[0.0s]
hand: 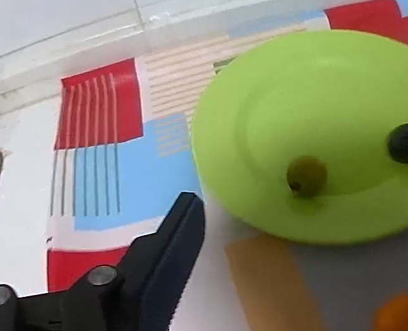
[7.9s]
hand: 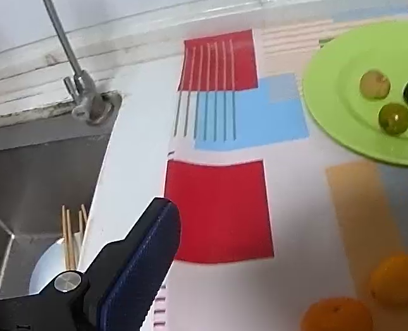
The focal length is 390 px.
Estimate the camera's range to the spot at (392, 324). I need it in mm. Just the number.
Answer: 210
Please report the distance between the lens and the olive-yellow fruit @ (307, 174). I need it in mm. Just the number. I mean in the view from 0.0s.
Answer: 245
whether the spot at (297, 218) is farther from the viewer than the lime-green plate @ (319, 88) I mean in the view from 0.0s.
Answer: no
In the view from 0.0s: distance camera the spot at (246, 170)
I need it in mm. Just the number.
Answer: 277
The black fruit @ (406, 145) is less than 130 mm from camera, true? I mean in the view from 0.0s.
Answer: no
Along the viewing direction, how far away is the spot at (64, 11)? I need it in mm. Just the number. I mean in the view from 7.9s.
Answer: 470
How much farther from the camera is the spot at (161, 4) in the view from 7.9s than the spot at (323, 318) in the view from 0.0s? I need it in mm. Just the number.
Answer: 243
